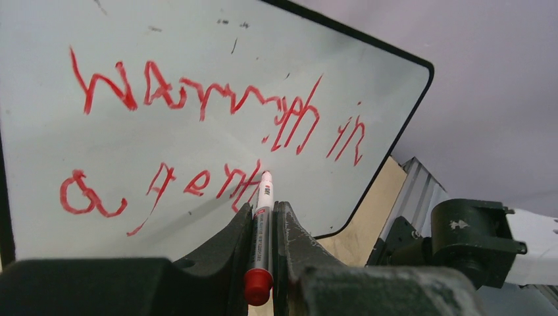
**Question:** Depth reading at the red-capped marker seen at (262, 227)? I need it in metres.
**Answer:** Approximately 0.110 metres

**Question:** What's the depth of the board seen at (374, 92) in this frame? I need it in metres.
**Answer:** Approximately 0.230 metres

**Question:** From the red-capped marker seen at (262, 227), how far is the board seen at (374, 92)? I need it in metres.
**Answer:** Approximately 0.166 metres

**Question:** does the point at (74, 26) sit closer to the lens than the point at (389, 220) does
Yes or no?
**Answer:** Yes

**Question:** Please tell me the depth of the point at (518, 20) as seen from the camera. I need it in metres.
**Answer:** Approximately 0.425 metres

